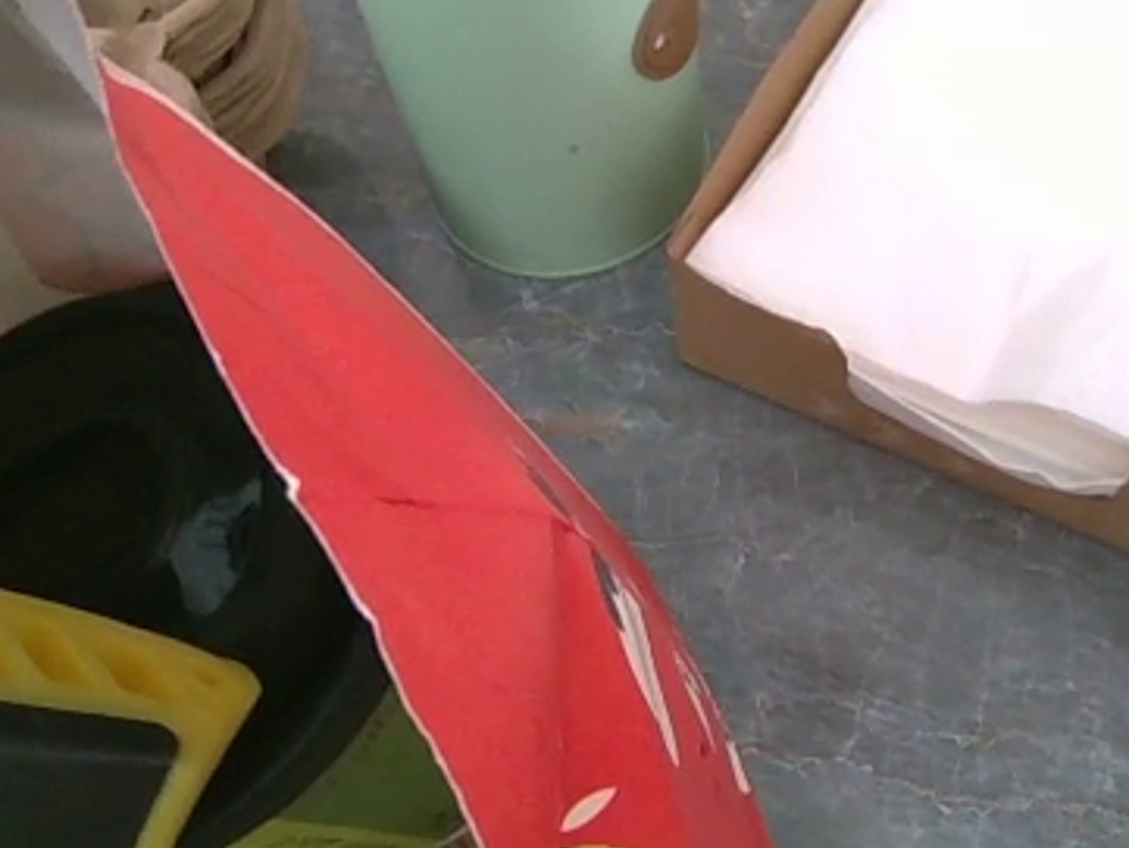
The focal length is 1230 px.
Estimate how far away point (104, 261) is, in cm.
18.2
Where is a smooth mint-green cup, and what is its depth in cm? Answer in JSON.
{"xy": [526, 7], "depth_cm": 33.5}
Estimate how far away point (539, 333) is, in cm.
42.7
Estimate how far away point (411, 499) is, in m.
0.088
